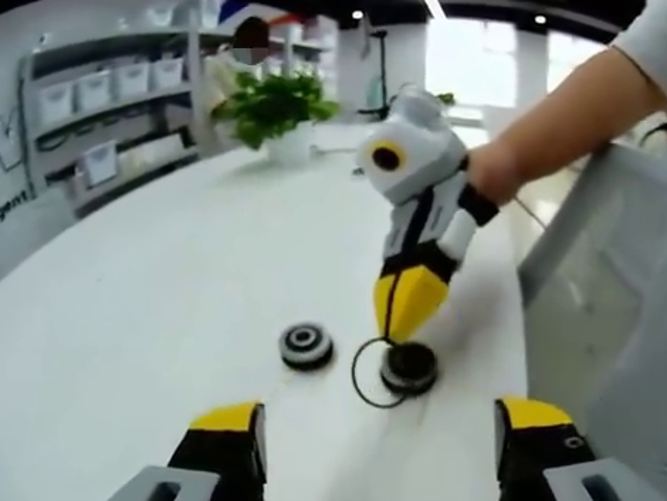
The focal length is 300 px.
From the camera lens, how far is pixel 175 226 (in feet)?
1.792

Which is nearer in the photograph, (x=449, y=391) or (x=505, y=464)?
(x=505, y=464)

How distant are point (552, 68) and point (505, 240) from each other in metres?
4.888

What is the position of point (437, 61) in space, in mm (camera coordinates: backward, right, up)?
(-3947, 1552, 3068)

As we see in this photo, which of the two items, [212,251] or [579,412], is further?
[212,251]

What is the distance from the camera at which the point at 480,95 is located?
384.3 centimetres

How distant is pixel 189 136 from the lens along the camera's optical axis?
247.2 centimetres

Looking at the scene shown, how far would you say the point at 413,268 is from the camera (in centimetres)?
18.9

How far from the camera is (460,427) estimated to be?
0.534 feet

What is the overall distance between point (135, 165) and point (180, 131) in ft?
2.060

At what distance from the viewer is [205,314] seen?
30.0cm

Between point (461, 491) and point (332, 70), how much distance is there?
4.850m

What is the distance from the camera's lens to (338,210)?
0.514 meters

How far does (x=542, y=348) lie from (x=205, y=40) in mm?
3065

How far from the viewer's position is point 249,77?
0.787 metres

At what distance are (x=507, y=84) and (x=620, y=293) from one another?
489.6 cm

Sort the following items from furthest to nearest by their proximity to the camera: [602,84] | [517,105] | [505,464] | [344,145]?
[517,105] > [344,145] > [602,84] > [505,464]

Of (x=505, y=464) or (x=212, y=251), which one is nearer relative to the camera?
(x=505, y=464)

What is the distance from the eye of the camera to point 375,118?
2.107 meters

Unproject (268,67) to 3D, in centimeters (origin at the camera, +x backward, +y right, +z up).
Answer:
(-302.5, -82.2, 213.6)

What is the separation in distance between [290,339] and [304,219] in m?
0.292

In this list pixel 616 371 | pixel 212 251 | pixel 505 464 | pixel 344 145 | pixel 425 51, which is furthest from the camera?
pixel 425 51

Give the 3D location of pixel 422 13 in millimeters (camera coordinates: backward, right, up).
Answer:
(-3699, 1284, 3966)
